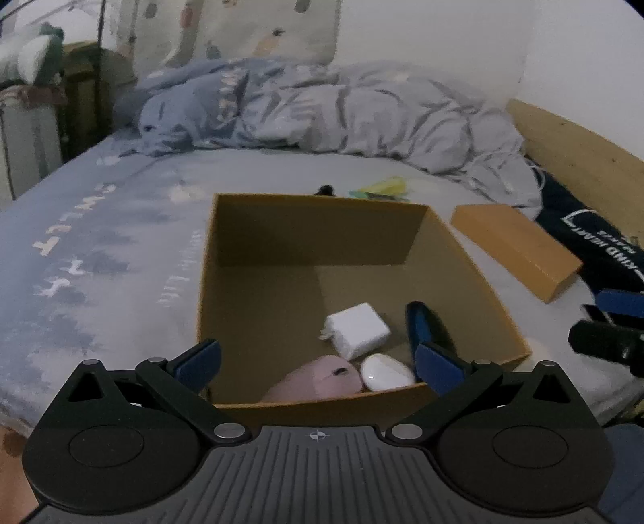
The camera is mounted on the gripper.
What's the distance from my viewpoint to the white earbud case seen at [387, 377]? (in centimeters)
30.9 centimeters
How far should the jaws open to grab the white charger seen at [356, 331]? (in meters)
0.066 meters
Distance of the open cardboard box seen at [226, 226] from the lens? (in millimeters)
376 millimeters
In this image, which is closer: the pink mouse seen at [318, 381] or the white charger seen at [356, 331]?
the pink mouse
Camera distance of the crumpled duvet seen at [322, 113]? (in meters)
0.888 meters
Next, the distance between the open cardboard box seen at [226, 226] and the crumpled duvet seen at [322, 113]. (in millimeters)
695 millimeters
